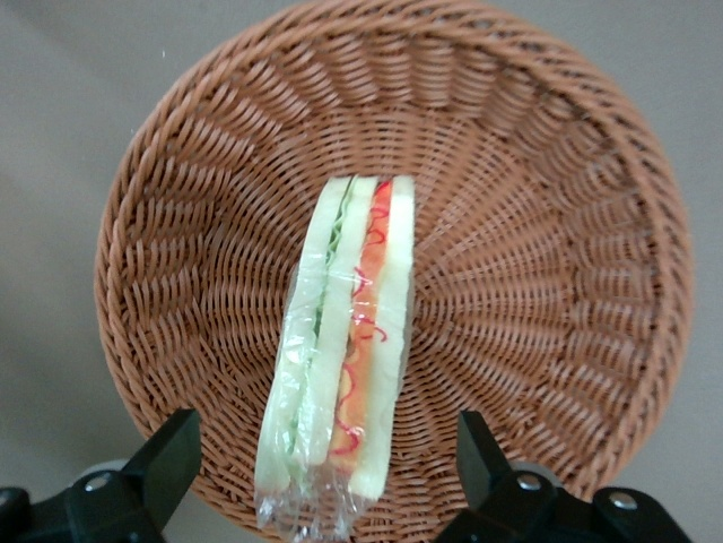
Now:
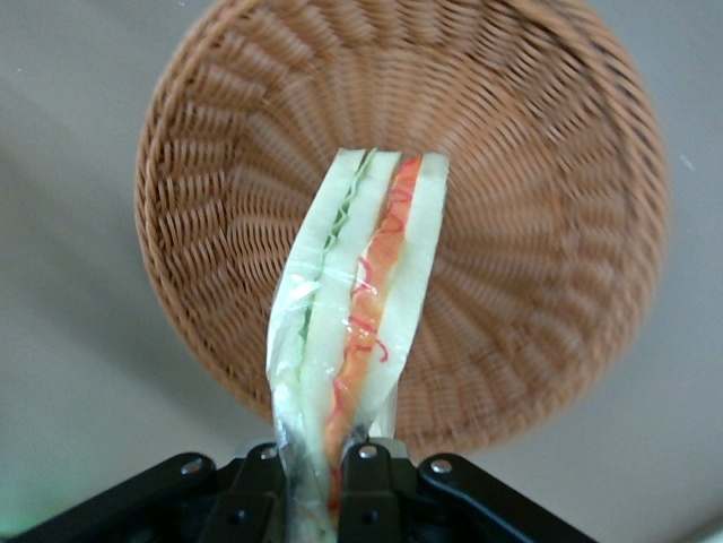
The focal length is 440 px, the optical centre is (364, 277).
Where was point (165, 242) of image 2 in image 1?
[129, 315]
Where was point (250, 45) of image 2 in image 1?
[242, 100]
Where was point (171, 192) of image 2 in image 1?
[140, 258]
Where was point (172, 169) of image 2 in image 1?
[143, 231]
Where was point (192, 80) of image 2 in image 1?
[176, 134]
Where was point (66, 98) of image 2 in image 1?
[15, 147]
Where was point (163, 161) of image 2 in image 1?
[134, 222]
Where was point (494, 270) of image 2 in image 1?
[499, 343]
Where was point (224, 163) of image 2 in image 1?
[203, 225]
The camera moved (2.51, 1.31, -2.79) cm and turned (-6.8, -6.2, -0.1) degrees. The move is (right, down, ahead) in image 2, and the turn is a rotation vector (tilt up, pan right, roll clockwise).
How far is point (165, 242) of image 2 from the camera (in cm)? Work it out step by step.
Match in image 1: (129, 315)
Lens distortion: small
Corrected for the turn = (129, 315) rotated by (6.8, 6.2, 0.1) degrees = (188, 262)
Disparity in x = 188 − 165 = 23 px
Pixels from centre = 188 − 364 = -176 px
Depth = (focal length × move right − pixels from centre × move ahead) ÷ disparity = (440 × 2.51 − (-176) × (-2.79)) ÷ 23 = (1104.4 − 491.04) ÷ 23 = 613.36 ÷ 23 = 26.7 cm
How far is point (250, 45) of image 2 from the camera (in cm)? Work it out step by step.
Match in image 1: (242, 100)
Lens distortion: small
Corrected for the turn = (242, 100) rotated by (6.8, 6.2, 0.1) degrees = (287, 41)
Disparity in x = 287 − 250 = 37 px
Pixels from centre = 287 − 364 = -77 px
Depth = (focal length × move right − pixels from centre × move ahead) ÷ disparity = (440 × 2.51 − (-77) × (-2.79)) ÷ 37 = (1104.4 − 214.83) ÷ 37 = 889.57 ÷ 37 = 24.0 cm
